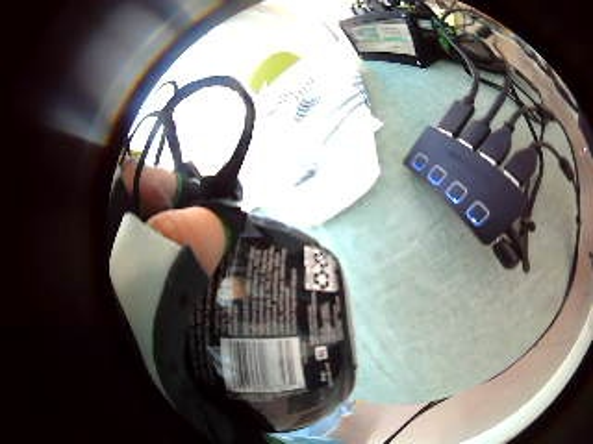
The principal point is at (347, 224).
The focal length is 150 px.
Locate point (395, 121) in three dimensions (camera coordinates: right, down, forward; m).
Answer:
(0.049, -0.105, 0.127)

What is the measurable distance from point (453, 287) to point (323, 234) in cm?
13.9

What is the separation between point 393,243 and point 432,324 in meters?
0.085

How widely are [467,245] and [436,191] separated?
0.050 metres

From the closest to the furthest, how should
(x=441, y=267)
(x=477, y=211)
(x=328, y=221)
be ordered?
(x=477, y=211), (x=441, y=267), (x=328, y=221)

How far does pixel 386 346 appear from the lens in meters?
0.122

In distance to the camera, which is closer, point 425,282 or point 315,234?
point 425,282

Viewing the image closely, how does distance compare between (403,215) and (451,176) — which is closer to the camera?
(451,176)

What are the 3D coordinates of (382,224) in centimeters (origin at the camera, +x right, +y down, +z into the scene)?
(3.1, 0.1, 13.2)

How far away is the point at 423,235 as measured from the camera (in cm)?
11.2

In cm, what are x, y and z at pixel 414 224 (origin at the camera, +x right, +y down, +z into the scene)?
(5.4, 0.1, 11.6)

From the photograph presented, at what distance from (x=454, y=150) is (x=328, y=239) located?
14.2 cm

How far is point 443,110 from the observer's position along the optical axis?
3.81 inches

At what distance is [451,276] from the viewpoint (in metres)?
0.097

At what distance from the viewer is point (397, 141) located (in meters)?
0.125

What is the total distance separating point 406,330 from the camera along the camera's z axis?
4.46 inches

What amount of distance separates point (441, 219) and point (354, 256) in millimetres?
86

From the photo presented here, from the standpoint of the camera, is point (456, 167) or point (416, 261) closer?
point (456, 167)

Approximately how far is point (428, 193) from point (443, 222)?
0.026m

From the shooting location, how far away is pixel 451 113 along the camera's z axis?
0.073 metres

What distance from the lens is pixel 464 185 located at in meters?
0.073

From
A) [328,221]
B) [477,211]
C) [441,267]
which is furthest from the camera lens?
[328,221]

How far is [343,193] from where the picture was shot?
136 millimetres
